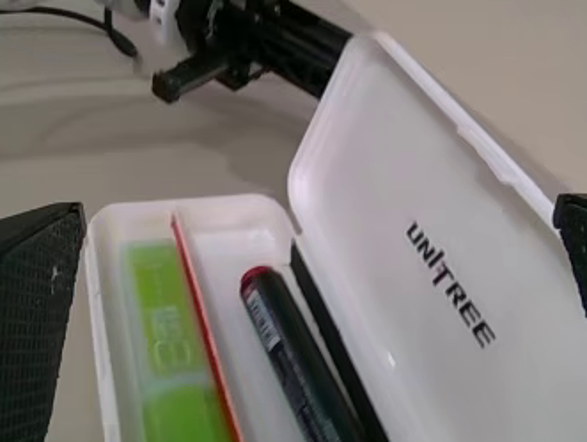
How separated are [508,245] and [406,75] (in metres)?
0.081

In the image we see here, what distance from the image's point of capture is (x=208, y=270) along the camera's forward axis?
30.4cm

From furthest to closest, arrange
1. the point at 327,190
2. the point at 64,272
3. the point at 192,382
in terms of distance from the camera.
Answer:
1. the point at 327,190
2. the point at 192,382
3. the point at 64,272

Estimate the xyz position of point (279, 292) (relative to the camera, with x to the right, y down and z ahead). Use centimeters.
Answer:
(-0.6, 2.8, 27.8)

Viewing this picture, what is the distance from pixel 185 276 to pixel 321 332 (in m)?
0.060

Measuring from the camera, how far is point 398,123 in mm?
269

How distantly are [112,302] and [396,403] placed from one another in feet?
0.381

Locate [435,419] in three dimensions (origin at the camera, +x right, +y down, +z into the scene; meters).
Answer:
(0.046, 0.065, 0.236)

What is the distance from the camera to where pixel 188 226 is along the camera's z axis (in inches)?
12.39

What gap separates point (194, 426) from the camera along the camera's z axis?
0.232m

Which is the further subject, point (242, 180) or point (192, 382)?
point (242, 180)

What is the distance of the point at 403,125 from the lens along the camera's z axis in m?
0.267

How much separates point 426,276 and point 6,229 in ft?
0.617

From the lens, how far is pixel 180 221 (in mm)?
307

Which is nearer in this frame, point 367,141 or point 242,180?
point 367,141

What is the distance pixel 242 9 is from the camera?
0.308 metres

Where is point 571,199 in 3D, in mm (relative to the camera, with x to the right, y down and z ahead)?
(40, -3, 101)

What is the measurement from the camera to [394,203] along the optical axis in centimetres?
26.9

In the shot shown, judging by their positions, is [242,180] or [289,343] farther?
[242,180]

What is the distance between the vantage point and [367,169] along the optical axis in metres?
0.285

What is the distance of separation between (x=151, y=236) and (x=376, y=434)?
12.8 centimetres

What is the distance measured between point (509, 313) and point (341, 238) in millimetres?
94

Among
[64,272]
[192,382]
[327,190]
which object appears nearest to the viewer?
[64,272]
